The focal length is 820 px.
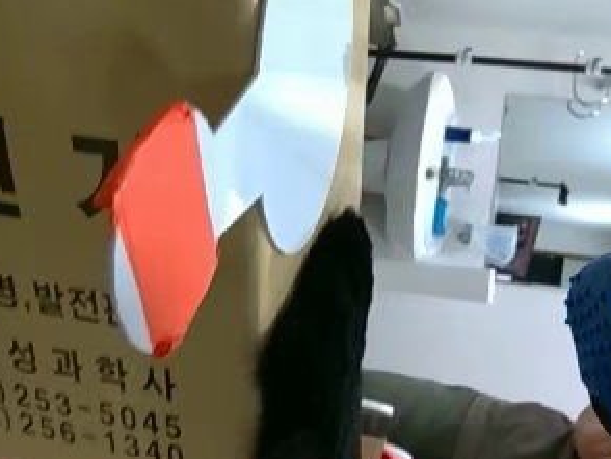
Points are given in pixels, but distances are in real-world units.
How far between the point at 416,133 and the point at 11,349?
212.7 cm

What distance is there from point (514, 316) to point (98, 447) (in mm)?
2417

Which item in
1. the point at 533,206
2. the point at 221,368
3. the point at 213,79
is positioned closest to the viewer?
the point at 213,79

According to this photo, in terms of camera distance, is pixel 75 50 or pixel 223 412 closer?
pixel 75 50

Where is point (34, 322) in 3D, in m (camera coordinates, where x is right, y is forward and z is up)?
(-0.055, 0.163, -0.019)

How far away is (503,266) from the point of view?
8.355ft

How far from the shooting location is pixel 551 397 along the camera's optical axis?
8.001 feet

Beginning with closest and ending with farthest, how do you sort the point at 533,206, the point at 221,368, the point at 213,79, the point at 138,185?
the point at 138,185, the point at 213,79, the point at 221,368, the point at 533,206

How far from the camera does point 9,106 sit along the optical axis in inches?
5.52

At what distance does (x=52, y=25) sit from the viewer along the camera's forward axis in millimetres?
130

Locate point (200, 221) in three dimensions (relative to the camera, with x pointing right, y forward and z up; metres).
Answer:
(-0.014, 0.110, 0.001)

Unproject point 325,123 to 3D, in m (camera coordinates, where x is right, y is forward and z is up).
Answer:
(0.004, 0.172, 0.022)

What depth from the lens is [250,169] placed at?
127 millimetres

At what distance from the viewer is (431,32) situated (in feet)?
8.533

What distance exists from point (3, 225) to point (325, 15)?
74 mm

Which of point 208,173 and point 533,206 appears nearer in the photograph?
point 208,173

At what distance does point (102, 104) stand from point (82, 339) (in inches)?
2.04

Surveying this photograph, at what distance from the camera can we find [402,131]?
2.274 metres

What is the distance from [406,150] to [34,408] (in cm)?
213.5

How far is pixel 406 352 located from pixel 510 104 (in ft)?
2.821

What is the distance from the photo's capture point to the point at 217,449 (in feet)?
0.538

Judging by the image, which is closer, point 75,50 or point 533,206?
point 75,50

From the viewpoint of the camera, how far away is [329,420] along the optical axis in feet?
0.574
